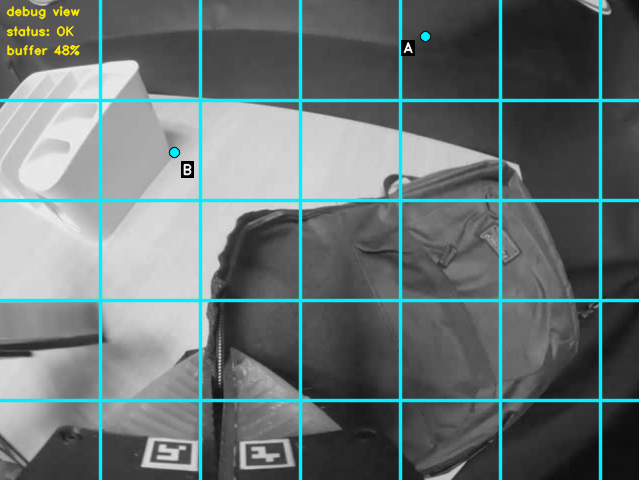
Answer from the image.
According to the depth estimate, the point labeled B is 50.2 cm from the camera.
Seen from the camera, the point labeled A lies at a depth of 33.1 cm.
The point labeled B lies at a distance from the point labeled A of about 45.0 cm.
